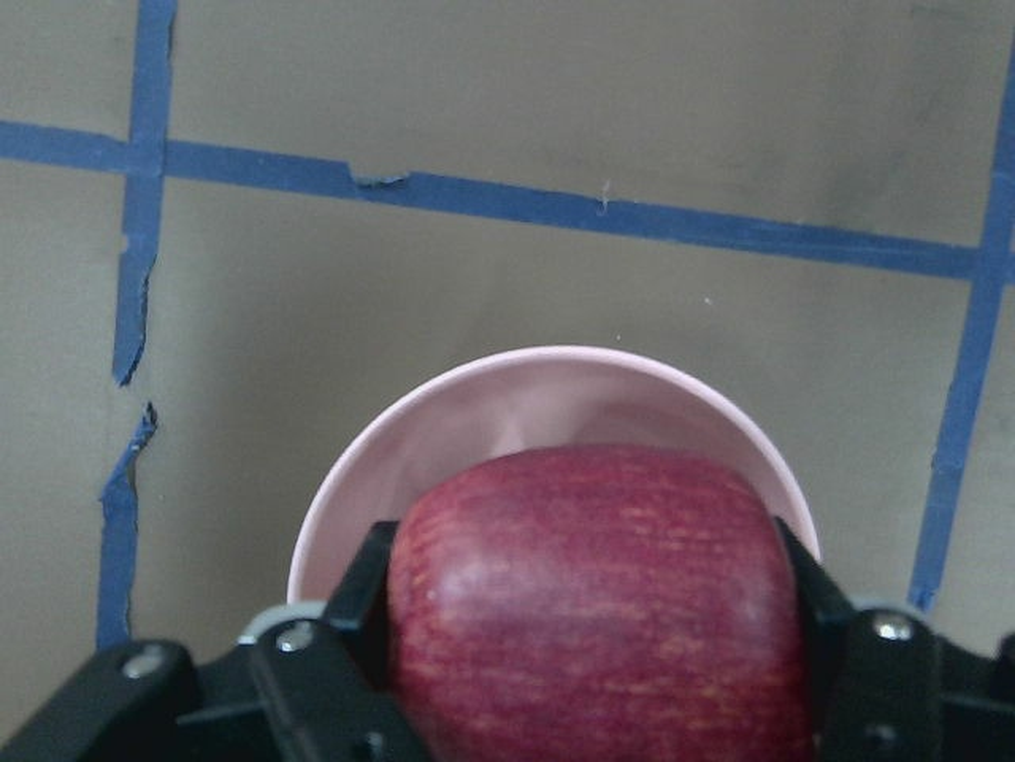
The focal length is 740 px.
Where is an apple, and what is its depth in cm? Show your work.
Location: (593, 596)
Opposite edges: (389, 603), (795, 603)
Size in pixels = 795 − 389 = 406 px
Actual size ≈ 6.5 cm
Depth = focal length × actual size / size in pixels = 740 × 6.5 / 406 = 11.8 cm
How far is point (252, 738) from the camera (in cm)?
9.9
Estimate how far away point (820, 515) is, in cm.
22.3
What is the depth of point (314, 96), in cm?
19.8
